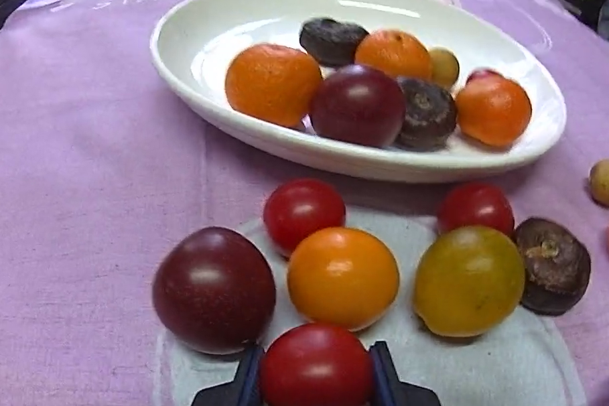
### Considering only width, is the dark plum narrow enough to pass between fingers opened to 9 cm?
Yes.

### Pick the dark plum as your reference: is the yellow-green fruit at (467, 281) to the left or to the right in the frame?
Right.

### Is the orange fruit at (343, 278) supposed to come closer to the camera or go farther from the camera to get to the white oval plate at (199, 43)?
Farther.

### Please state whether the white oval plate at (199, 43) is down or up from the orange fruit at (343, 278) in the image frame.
Up.

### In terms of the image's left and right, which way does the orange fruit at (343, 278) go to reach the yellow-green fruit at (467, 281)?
Right.

